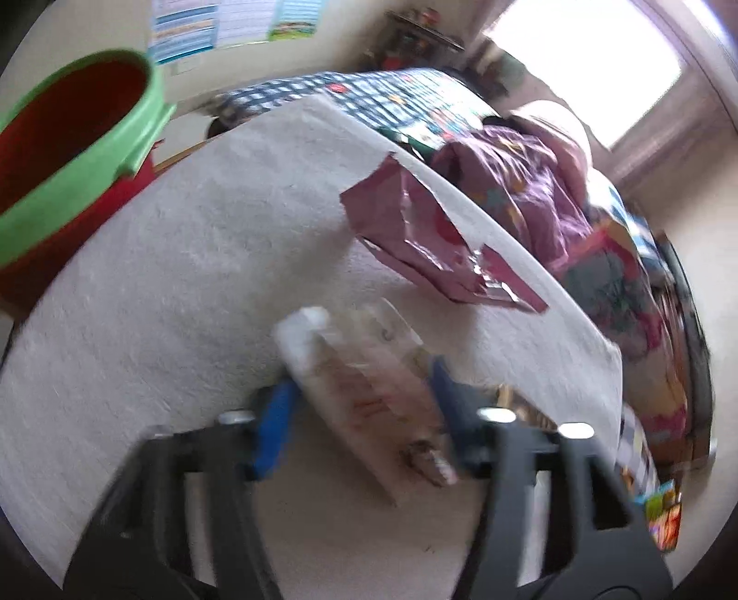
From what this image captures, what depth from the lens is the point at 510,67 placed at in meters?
1.65

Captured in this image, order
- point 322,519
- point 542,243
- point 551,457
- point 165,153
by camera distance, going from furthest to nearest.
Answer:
1. point 165,153
2. point 542,243
3. point 322,519
4. point 551,457

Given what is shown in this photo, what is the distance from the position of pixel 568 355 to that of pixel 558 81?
2669mm

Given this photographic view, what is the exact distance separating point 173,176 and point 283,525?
0.21 meters

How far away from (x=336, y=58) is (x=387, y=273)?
2480 mm

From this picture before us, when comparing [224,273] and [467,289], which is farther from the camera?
[467,289]

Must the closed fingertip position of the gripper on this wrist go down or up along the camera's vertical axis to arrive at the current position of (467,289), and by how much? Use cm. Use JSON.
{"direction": "up", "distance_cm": 3.5}

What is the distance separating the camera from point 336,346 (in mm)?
116

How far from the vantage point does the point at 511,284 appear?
19.0 centimetres

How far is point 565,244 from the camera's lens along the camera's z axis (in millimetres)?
808

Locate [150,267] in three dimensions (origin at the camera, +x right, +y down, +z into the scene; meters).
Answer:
(-0.117, -0.012, 0.120)

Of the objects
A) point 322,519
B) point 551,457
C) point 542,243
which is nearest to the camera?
point 551,457

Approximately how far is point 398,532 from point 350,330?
11.7cm

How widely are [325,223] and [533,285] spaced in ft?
0.66

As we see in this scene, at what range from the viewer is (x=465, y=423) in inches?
2.91

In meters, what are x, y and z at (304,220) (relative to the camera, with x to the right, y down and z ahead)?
(-0.039, -0.043, 0.170)

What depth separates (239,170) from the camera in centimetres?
16.8

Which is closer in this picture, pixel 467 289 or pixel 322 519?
pixel 322 519

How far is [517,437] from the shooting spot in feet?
0.21

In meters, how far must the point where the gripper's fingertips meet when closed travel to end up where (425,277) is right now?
0.07

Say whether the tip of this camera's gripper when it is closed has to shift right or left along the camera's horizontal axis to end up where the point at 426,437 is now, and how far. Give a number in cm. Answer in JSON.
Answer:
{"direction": "right", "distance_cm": 2.7}

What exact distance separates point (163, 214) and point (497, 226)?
0.28m

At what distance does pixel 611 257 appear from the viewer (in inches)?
19.56

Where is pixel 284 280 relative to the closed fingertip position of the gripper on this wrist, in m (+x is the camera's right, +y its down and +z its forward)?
(-0.045, -0.040, 0.019)

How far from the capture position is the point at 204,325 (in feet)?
0.40

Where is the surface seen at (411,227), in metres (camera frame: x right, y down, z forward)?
(0.025, -0.034, 0.155)

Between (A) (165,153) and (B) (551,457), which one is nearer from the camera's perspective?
(B) (551,457)
